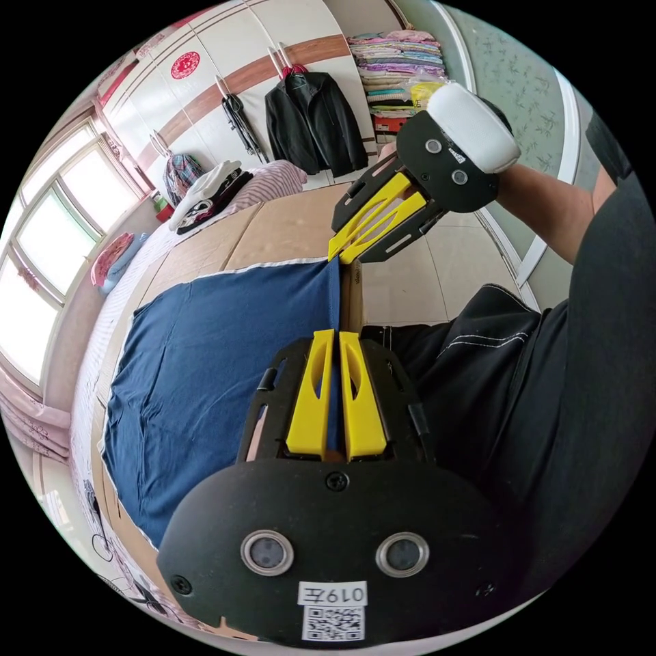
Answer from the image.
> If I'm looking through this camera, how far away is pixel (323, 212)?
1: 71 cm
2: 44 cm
2: 44 cm
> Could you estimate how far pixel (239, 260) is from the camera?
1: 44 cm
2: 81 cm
1: 44 cm
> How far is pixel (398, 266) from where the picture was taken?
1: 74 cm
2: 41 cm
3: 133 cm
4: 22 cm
3: 133 cm
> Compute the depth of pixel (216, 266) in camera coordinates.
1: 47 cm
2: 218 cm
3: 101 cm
1: 47 cm
